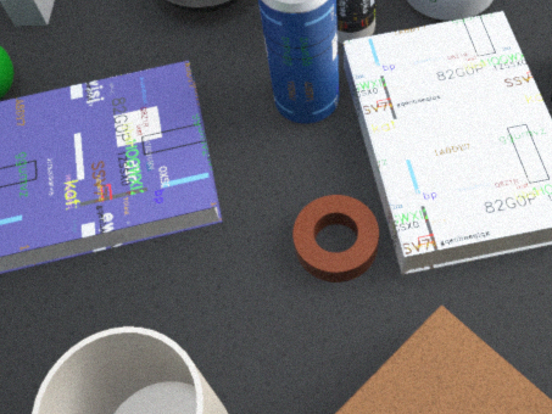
How distant is the can at (x=300, y=37) from the spot at (x=380, y=77)? No need to be exact. -> 10 centimeters
Estimate depth: the can at (x=300, y=37). No need to be exact. -> 48 centimeters
What is the direct line distance between the spot at (x=396, y=52) and the spot at (x=500, y=22)? No need to be exact. -> 9 centimeters
how far away is the spot at (x=380, y=77) from the camera in this shot
No need to be exact. -> 55 centimeters
For the log: distance between the spot at (x=550, y=43) and the spot at (x=15, y=303)? No need to be exact. -> 47 centimeters
In terms of distance to the camera, which is greater: the spot at (x=537, y=409) or the spot at (x=159, y=211)? -> The spot at (x=159, y=211)
What's the distance from my viewpoint to the spot at (x=500, y=22)? No need to be exact. -> 56 centimeters
